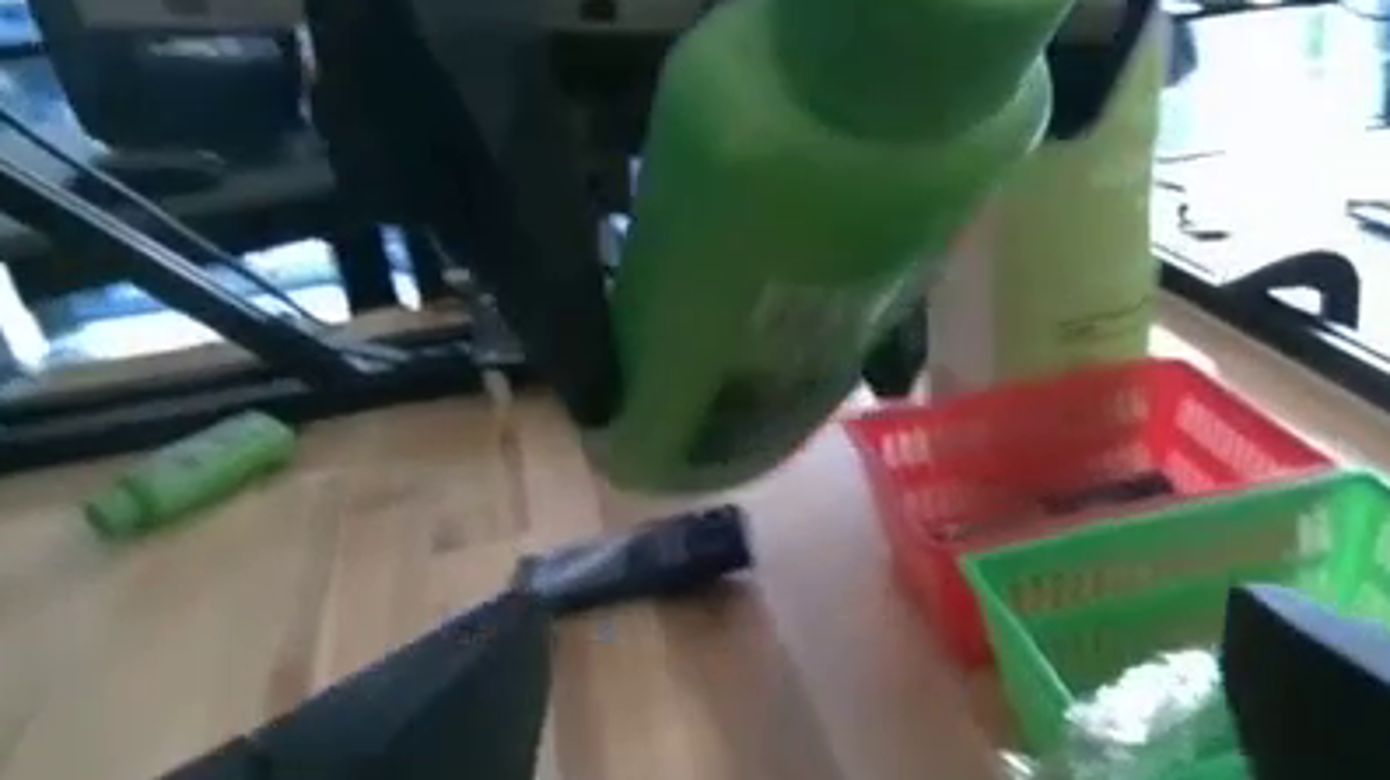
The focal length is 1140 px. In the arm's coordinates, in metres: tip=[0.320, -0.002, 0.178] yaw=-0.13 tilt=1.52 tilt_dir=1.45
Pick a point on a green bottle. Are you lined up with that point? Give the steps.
Green bottle: at (852, 103)
Where the gripper would land if lowered vertically: (909, 623)
Error right in the picture ≈ 0.000 m
Error up in the picture ≈ 0.001 m
Picture right, in the arm's axes = (cos(yaw), sin(yaw)) = (cos(-0.13), sin(-0.13)) = (0.992, -0.130)
Picture up, in the arm's axes = (-sin(yaw), cos(yaw)) = (0.130, 0.992)
Move = error right × picture right + error up × picture up = 0.000 × (0.992, -0.130) + 0.001 × (0.130, 0.992) = (0.000, 0.001) m
New position = tip + move = (0.320, -0.002) + (0.000, 0.001) = (0.320, -0.001) m
Length of the move = √(0.000² + 0.001²) = 0.001 m
Lined up (within 0.02 m)? 0.001 < 0.02, so yes
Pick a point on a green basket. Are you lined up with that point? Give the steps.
Green basket: at (1108, 592)
Where the gripper would land if lowered vertically: (909, 623)
Error right in the picture ≈ 0.075 m
Error up in the picture ≈ 0.230 m
Picture right, in the arm's axes = (cos(yaw), sin(yaw)) = (cos(-0.13), sin(-0.13)) = (0.992, -0.130)
Picture up, in the arm's axes = (-sin(yaw), cos(yaw)) = (0.130, 0.992)
Move = error right × picture right + error up × picture up = 0.075 × (0.992, -0.130) + 0.230 × (0.130, 0.992) = (0.104, 0.218) m
New position = tip + move = (0.320, -0.002) + (0.104, 0.218) = (0.424, 0.216) m
Length of the move = √(0.104² + 0.218²) = 0.242 m
Lined up (within 0.02 m)? 0.242 ≥ 0.02, so no
